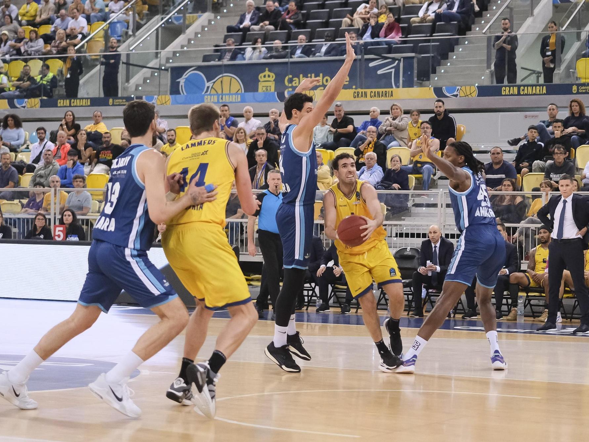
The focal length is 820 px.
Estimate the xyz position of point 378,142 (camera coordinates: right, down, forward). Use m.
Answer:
(1.64, -1.52, 15.96)

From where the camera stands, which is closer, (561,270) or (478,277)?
(478,277)

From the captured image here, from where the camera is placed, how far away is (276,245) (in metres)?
9.87

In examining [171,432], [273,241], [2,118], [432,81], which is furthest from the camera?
[2,118]

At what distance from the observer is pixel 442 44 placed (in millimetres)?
17813

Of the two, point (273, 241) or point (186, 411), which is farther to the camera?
point (273, 241)

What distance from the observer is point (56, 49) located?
24.4 metres

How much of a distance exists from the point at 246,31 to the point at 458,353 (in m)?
16.0

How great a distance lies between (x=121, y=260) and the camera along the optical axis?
193 inches

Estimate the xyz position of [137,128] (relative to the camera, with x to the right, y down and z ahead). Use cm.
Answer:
(-99, -58, 512)

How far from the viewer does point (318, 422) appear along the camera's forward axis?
4.76 m

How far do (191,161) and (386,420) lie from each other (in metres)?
2.06

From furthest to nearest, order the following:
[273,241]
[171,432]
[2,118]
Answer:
[2,118] → [273,241] → [171,432]

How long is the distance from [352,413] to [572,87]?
13.9 meters

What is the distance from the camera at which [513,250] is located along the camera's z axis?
1320cm

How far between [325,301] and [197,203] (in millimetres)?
9179

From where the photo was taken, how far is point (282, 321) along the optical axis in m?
7.11

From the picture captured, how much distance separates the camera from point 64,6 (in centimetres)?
2677

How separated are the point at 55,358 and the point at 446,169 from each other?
3.90m

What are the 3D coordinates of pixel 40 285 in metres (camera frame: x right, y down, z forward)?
(-4.49, 1.13, 14.36)

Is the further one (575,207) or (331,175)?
(331,175)

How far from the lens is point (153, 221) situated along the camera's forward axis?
16.3 ft

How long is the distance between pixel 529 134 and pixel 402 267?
13.3 feet
